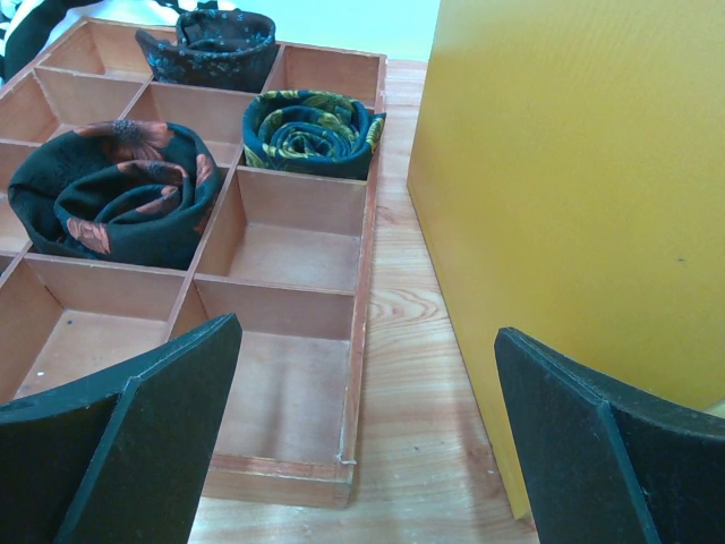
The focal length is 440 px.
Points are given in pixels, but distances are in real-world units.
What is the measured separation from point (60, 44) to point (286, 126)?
0.20 m

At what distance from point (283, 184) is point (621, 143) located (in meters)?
0.20

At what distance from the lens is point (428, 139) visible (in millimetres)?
286

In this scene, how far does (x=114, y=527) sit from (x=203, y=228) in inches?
6.75

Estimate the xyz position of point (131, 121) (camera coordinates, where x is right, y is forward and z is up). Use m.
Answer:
(-0.133, 0.245, 0.086)

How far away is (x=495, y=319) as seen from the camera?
8.21 inches

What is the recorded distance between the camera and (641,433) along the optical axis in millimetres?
70

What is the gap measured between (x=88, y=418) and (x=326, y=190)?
222 millimetres

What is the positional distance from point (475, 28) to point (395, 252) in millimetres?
144

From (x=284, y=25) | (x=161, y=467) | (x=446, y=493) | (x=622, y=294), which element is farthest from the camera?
(x=284, y=25)

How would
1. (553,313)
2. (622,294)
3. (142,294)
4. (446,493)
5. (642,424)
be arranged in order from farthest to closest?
(142,294) → (446,493) → (553,313) → (622,294) → (642,424)

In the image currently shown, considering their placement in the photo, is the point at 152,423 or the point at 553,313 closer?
the point at 152,423

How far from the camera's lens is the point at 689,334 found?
0.10 meters

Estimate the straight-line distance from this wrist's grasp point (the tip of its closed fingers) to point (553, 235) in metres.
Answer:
0.07

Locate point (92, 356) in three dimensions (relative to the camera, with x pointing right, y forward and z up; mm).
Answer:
(-148, 235, -43)

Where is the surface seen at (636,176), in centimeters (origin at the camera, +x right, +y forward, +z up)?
(7.2, 11.8, 2.7)

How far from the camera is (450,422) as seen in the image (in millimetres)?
234

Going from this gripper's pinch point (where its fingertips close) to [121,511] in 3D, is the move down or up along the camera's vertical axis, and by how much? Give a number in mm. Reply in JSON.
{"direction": "down", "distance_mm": 25}

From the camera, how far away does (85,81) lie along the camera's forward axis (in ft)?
1.05

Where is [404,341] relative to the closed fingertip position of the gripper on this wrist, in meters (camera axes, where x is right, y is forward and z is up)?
(0.022, 0.113, -0.020)

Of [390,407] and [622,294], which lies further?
[390,407]

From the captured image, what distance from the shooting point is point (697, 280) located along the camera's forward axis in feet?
0.33

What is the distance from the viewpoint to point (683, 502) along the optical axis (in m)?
0.06

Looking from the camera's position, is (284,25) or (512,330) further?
(284,25)

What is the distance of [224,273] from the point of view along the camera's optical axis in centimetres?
26.8

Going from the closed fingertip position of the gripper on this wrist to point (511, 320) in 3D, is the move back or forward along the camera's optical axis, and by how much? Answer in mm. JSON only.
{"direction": "forward", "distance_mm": 43}
